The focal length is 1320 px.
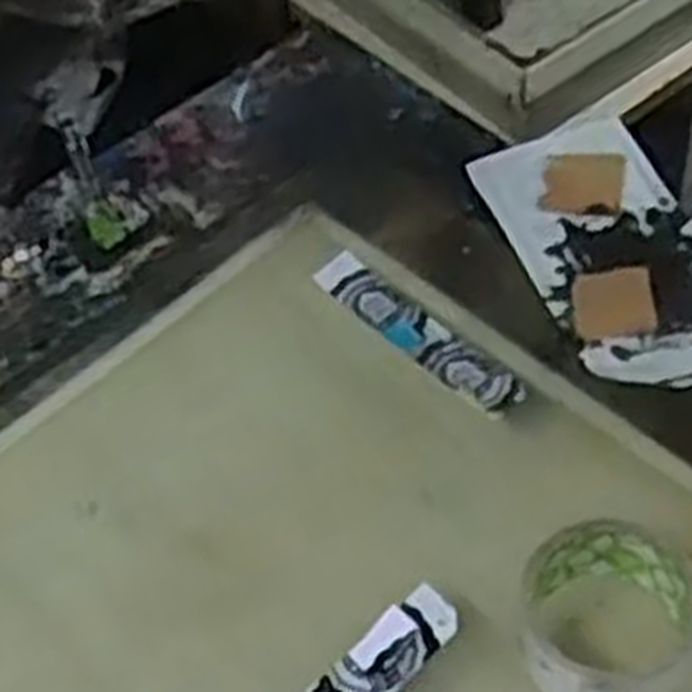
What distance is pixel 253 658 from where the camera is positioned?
0.71 m

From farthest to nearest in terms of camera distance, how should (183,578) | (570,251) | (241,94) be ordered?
(241,94) → (570,251) → (183,578)

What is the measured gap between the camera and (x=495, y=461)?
73.9cm

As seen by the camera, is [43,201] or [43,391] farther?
[43,201]

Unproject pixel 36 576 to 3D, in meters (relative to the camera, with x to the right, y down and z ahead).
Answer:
(-0.171, 0.128, 0.729)

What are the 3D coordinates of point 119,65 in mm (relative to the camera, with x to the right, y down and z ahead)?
(-178, -220, 1066)

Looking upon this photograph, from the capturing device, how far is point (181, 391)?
780mm

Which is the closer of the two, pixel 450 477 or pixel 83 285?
pixel 450 477

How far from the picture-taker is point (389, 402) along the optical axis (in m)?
0.76

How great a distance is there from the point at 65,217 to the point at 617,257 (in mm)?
349

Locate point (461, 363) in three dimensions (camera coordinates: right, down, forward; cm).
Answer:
(6.8, 1.0, 77.1)

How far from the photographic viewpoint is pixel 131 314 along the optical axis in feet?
2.66

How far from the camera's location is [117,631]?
2.353 feet

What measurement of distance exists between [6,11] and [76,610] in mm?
432

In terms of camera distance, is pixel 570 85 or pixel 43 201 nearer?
pixel 43 201

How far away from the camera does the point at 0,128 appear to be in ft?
3.17

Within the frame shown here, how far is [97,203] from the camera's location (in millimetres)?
835

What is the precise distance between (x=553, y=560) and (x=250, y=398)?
0.691 ft

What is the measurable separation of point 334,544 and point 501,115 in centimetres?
37.0

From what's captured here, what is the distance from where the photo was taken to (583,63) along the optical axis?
953 millimetres

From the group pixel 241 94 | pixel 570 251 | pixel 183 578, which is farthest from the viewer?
pixel 241 94

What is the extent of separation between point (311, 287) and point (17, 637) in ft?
0.87

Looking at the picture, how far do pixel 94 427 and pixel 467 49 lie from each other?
0.40m
